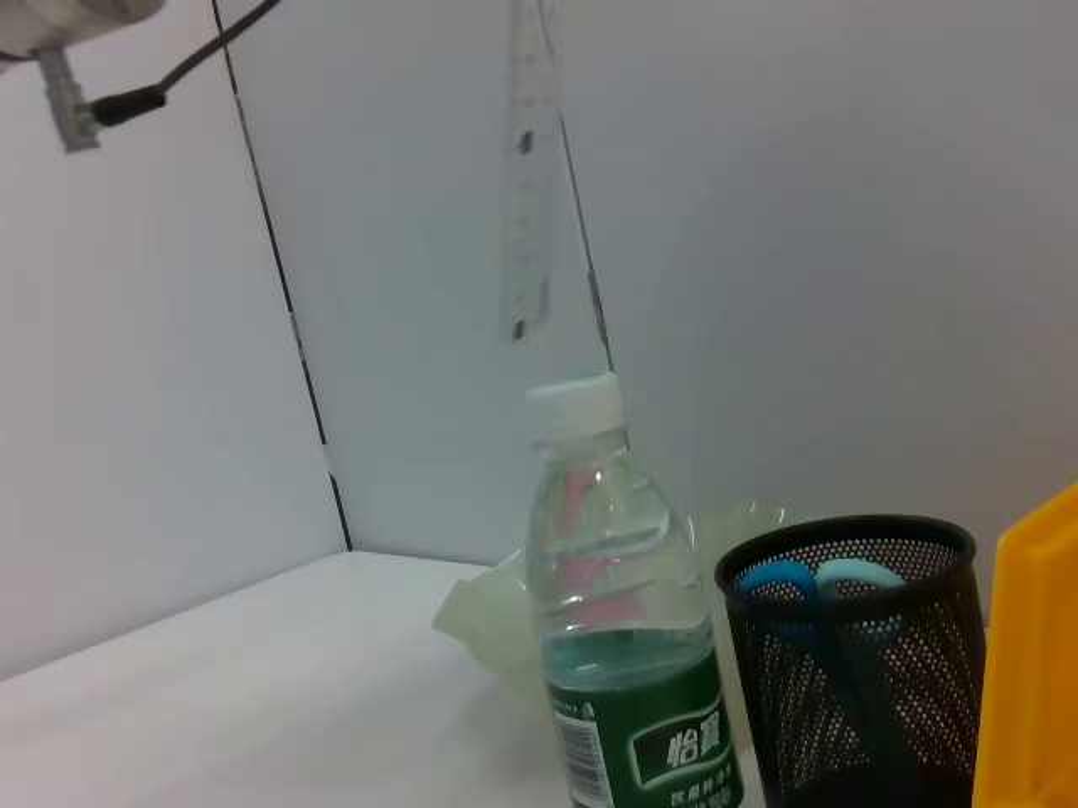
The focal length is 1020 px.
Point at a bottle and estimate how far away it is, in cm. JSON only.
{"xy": [624, 675], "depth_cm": 32.7}
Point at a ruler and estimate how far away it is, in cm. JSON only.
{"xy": [534, 169], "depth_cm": 65.7}
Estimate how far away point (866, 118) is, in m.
0.489
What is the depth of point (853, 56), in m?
0.487
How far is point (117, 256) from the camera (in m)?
0.849
